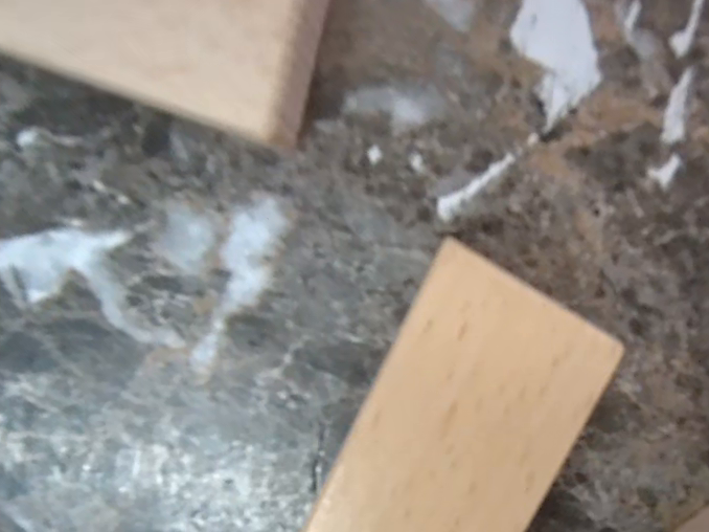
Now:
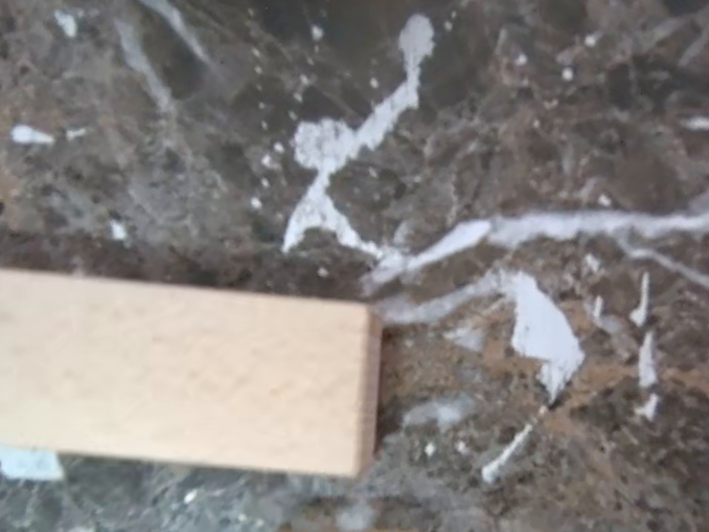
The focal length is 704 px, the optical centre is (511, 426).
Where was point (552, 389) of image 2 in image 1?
[551, 113]
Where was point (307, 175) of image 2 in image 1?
out of view
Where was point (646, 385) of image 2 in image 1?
[669, 141]
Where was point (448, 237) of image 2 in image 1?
out of view
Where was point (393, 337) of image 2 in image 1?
out of view
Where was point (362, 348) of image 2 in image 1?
out of view
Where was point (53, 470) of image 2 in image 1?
out of view
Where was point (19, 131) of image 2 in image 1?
out of view
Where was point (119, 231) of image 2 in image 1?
out of view
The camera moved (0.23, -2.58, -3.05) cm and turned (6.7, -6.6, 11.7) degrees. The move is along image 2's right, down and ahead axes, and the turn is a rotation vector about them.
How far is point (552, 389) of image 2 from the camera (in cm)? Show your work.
Same point in image 1: (551, 113)
Lens distortion: small, but non-square pixels can throw off triangulation
Estimated depth ≈ 14.0 cm
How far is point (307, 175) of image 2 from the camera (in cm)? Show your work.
Same point in image 1: out of view, so can't triangulate
Estimated depth ≈ 13.5 cm
